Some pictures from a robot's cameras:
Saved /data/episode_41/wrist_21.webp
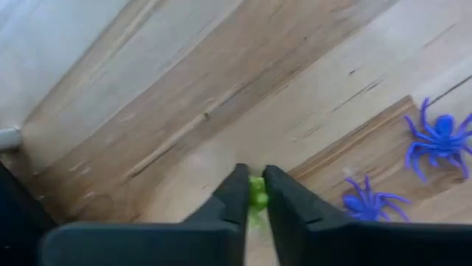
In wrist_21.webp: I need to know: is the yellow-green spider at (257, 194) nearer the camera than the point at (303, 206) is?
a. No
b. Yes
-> a.
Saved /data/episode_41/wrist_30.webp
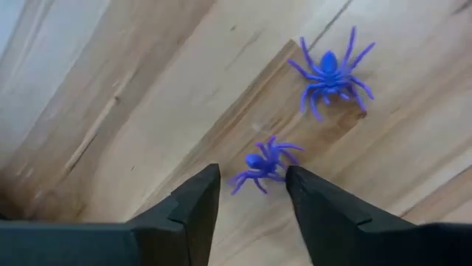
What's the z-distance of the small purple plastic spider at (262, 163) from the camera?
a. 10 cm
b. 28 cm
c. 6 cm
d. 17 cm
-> a.
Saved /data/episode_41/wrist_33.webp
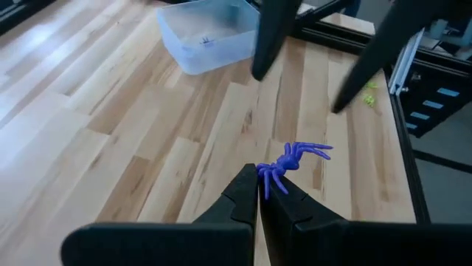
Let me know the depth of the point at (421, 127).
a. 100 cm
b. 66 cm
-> b.
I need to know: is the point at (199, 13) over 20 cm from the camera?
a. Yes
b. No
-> a.
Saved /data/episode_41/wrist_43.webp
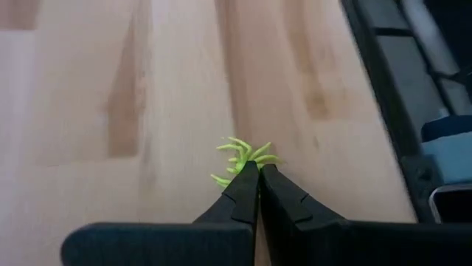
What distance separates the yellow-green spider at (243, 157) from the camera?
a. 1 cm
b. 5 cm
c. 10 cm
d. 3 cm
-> c.
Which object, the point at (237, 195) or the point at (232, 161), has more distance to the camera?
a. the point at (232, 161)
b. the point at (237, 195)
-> a.
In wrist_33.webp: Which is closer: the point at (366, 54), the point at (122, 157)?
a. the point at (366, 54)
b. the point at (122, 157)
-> a.
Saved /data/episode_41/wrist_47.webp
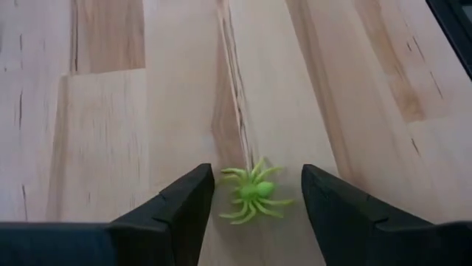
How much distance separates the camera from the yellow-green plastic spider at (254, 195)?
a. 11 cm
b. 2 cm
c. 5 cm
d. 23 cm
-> a.
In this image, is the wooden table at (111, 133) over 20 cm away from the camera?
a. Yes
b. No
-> b.
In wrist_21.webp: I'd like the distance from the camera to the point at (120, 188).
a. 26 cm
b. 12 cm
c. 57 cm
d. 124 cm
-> b.
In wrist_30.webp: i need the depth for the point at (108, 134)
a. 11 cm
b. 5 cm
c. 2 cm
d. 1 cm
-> a.
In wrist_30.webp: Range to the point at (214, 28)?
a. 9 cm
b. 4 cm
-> a.
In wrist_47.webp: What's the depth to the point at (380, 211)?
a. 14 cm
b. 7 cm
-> b.
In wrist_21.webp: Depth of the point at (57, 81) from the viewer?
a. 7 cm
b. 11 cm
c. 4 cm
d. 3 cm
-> b.
